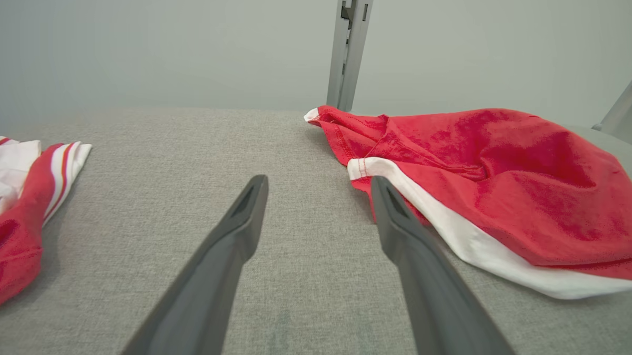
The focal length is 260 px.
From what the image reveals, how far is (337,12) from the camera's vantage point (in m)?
0.562

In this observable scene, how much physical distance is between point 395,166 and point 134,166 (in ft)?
0.826

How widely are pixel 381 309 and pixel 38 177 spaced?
10.94 inches

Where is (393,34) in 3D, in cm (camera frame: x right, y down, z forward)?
(18.6, -34.1, 60.6)

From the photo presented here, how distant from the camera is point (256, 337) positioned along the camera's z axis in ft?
0.492

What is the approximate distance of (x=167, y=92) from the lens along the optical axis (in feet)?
2.002

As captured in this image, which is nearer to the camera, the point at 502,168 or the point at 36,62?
the point at 502,168

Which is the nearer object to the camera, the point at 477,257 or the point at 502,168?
the point at 477,257

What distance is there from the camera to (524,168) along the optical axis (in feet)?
0.749

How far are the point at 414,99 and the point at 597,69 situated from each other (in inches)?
23.34

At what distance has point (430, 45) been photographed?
63.2 cm

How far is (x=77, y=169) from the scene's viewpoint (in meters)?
0.232

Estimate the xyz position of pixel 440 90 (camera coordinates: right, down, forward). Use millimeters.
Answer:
(348, -242, 712)

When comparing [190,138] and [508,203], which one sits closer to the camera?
[508,203]

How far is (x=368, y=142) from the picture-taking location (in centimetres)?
28.1

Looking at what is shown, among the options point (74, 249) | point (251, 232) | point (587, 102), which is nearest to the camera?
point (251, 232)

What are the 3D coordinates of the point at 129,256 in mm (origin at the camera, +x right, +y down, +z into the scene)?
(-131, 56, 177)

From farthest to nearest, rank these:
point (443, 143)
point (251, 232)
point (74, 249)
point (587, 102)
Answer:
point (587, 102) → point (443, 143) → point (74, 249) → point (251, 232)

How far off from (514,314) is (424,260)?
0.164m

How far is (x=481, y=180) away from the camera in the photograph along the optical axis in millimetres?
247

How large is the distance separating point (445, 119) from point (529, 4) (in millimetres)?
618

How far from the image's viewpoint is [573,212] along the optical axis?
0.618 feet

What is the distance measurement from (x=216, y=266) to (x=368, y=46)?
66.6 centimetres
